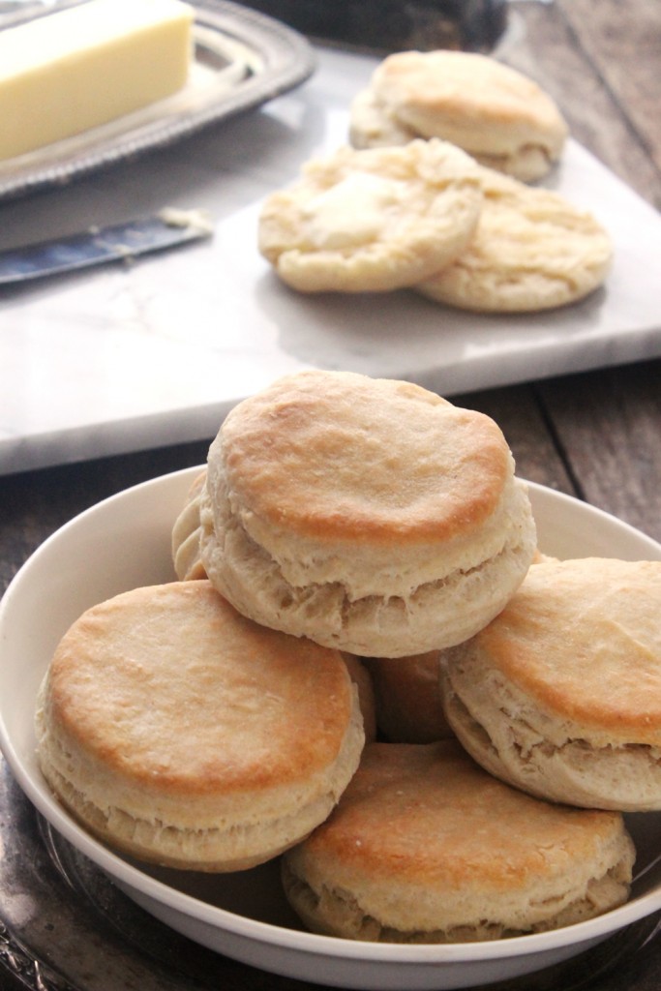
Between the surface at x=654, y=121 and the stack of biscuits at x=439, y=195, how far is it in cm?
20.8 centimetres.
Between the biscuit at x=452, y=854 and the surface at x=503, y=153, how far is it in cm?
30.8 centimetres.
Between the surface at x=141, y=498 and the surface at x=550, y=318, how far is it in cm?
18.0 centimetres.
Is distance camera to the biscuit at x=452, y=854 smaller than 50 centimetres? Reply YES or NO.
YES.
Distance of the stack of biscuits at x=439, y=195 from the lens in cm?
50.5 centimetres.
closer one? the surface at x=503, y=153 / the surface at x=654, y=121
The surface at x=503, y=153.
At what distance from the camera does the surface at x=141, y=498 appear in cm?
37.6 centimetres.
